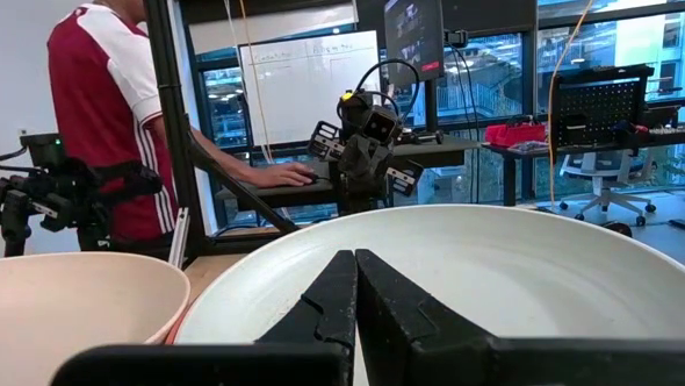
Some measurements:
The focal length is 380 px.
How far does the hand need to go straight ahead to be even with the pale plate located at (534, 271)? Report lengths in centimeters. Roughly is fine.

6cm.

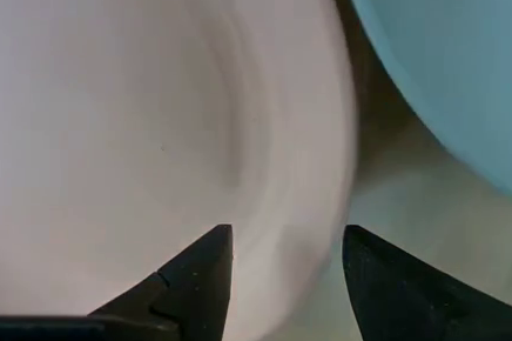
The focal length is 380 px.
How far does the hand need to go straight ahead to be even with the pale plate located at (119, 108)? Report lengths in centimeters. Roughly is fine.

3cm.

